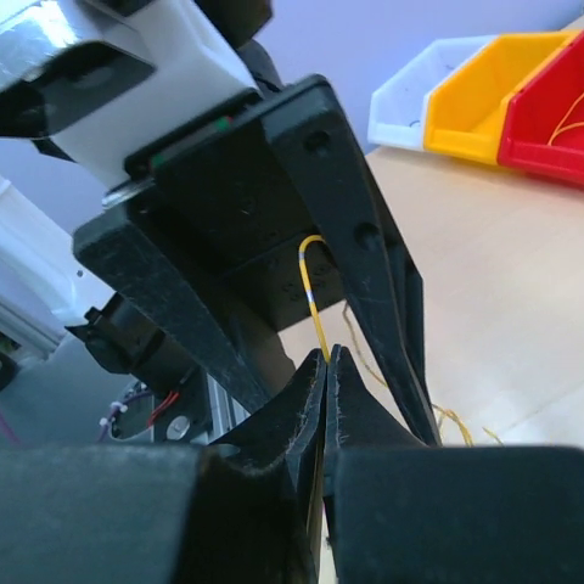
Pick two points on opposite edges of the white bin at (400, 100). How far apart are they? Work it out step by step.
Actual span ≈ 18.6 cm
Opposite edges: (382, 144), (451, 39)
Span in pixels = sqrt((451 - 382)^2 + (144 - 39)^2) = 126 px
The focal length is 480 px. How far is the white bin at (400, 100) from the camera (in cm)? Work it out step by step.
Distance = focal length * actual span / span in pixels = 480 * 18.6 / 126 = 70.9 cm
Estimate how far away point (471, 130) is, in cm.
64.0
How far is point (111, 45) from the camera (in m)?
0.11
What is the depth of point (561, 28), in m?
0.78
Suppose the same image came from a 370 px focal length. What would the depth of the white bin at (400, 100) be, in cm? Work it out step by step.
Distance = focal length * actual span / span in pixels = 370 * 18.6 / 126 = 54.6 cm
